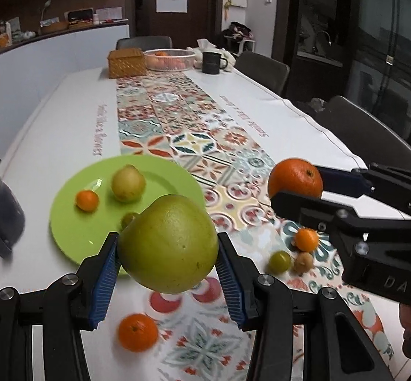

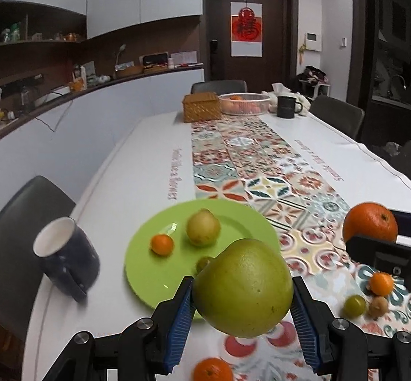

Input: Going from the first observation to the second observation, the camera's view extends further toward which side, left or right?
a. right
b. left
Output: b
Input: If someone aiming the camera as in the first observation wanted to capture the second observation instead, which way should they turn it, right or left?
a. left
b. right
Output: a
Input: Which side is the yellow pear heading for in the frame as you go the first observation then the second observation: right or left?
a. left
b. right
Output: b
